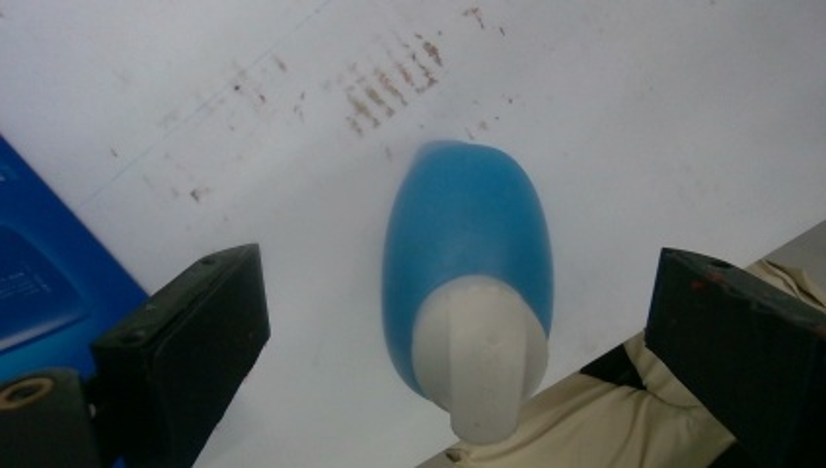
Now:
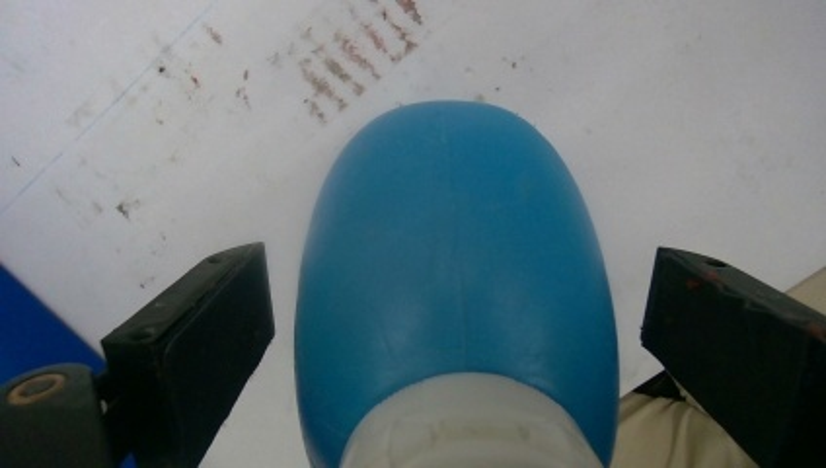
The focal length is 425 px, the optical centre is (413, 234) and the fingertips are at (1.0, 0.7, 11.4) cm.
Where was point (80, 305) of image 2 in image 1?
[153, 270]
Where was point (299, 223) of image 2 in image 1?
[335, 214]
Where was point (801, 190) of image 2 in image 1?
[726, 208]
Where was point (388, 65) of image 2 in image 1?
[414, 95]
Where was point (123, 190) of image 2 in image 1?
[197, 180]
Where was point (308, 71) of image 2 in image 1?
[352, 95]
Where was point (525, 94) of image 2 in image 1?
[517, 123]
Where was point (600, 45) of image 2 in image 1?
[577, 89]
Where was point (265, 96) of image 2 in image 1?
[317, 113]
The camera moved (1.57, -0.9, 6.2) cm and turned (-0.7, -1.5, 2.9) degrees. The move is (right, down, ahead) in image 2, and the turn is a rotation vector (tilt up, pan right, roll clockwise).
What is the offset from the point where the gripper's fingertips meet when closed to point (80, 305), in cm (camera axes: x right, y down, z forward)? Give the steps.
Match in image 1: (153, 270)
Lens distortion: small
Corrected for the turn = (153, 270) rotated by (0.7, 1.5, -2.9) degrees = (170, 277)
Parallax in x = 170 − 80 = 90 px
Pixels from centre = 170 − 413 = -243 px
Depth = (focal length × move right − pixels from centre × move ahead) / parallax = (425 × 1.57 − (-243) × 6.2) / 90 = (667.25 − (-1506.6)) / 90 = 2173.85 / 90 = 24.2 cm
Right of the camera ≈ -19.2 cm
Down from the camera ≈ 4.1 cm
Offset = (right, down, depth) − fingertips = (-19.2, 4.1, 24.2) − (1.0, 0.7, 11.4) = (-20.2, 3.4, 12.8) cm
If I closed now, would that point be between the fingertips? no
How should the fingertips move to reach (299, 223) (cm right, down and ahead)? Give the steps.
Match in image 1: (335, 214)
Lens distortion: small
Corrected for the turn = (335, 214) rotated by (0.7, 1.5, -2.9) degrees = (345, 213)
Parallax in x = 345 − 299 = 46 px
Pixels from centre = 345 − 413 = -68 px
Depth = (focal length × move right − pixels from centre × move ahead) / parallax = (425 × 1.57 − (-68) × 6.2) / 46 = (667.25 − (-421.6)) / 46 = 1088.85 / 46 = 23.7 cm
Right of the camera = (x − centre x) × depth / focal length = (299 − 413) × 23.7 / 425 = -6.4 cm
Down from the camera = (y − centre y) × depth / focal length = (223 − 234) × 23.7 / 425 = -0.6 cm
Offset = (right, down, depth) − fingertips = (-6.4, -0.6, 23.7) − (1.0, 0.7, 11.4) = (-7.4, -1.3, 12.3) cm
If I closed now, would that point be between the fingertips? no
